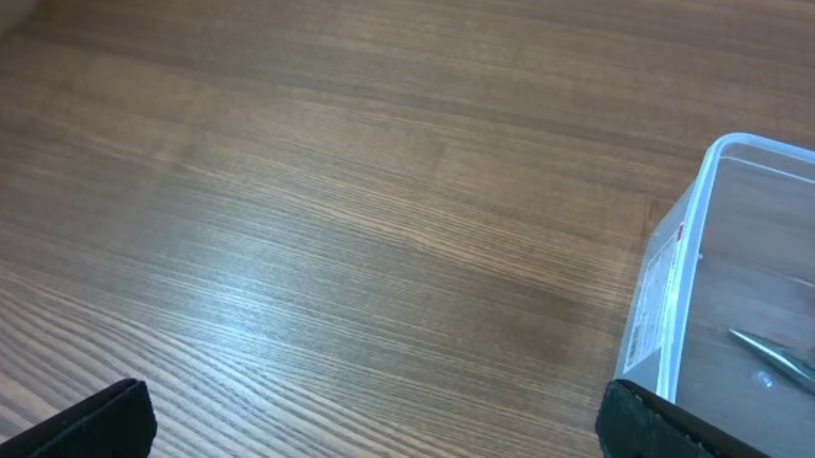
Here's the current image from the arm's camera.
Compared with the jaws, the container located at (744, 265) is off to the right.
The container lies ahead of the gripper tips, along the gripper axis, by 22 cm.
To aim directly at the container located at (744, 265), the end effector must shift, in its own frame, down.
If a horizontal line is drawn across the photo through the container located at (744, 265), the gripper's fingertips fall below it.
